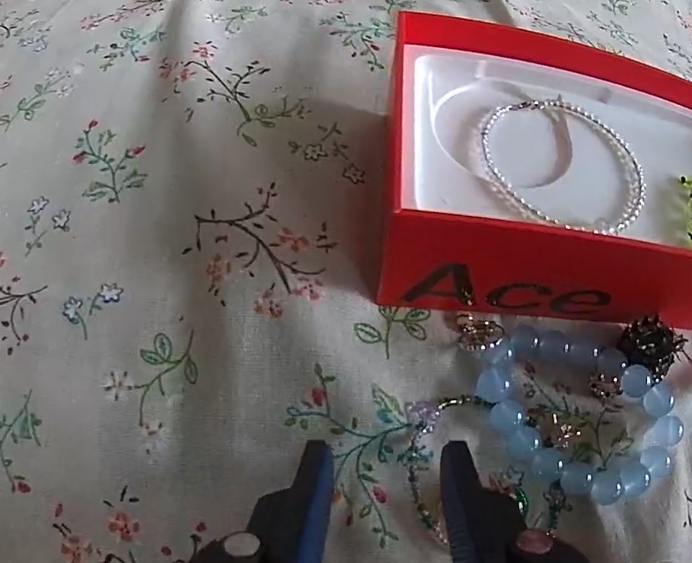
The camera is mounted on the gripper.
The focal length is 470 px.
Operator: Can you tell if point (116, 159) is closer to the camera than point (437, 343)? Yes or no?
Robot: No
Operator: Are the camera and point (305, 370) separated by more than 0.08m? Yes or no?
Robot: Yes
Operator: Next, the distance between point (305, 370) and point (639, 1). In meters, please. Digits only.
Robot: 0.417
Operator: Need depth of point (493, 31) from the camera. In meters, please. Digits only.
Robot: 0.151
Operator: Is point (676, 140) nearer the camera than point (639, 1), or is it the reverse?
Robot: point (676, 140)
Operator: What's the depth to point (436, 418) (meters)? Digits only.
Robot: 0.142
